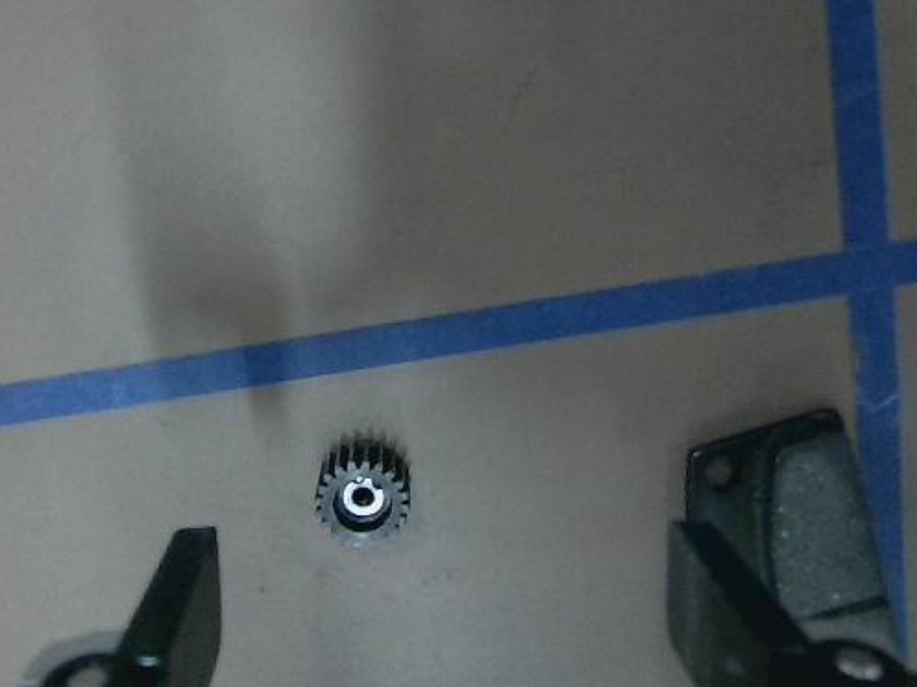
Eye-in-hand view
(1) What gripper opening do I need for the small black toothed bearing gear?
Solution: Roughly 0.8 inches.
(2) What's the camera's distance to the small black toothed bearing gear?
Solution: Approximately 7.7 inches.
